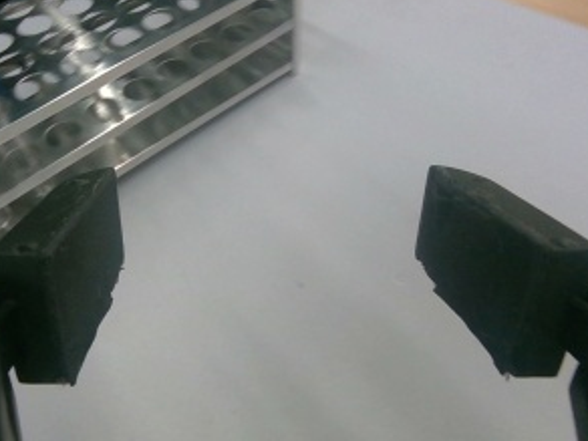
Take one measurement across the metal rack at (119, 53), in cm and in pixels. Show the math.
Real size ≈ 11.1 cm
Edges: (9, 3), (120, 174)
Size in pixels = √((120 - 9)² + (174 - 3)²) = 204 px
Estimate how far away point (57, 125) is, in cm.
21.7
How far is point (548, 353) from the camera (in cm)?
7.5
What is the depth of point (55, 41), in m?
0.213
